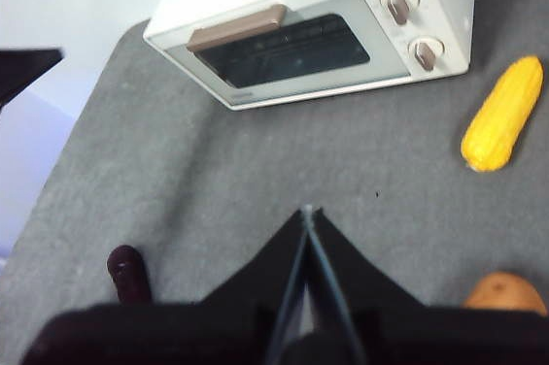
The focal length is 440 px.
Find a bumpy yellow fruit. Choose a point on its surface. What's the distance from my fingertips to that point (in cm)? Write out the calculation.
Where the fingertips would meet: at (311, 218), depth ~ 13.4 cm
Bumpy yellow fruit: at (491, 136), depth ~ 41.8 cm
Forward = object depth - fingertip depth = 41.8 - 13.4 = 28.4 cm
Right of the fingertips ~ 17.1 cm
Down from the fingertips ~ -2.4 cm
Straight-line distance = sqrt(forward**2 + right**2 + down**2) = sqrt(28.4**2 + 17.1**2 + (-2.4)**2) = 33.2 cm
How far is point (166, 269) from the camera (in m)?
0.613
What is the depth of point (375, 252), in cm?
46.3
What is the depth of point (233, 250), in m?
0.567
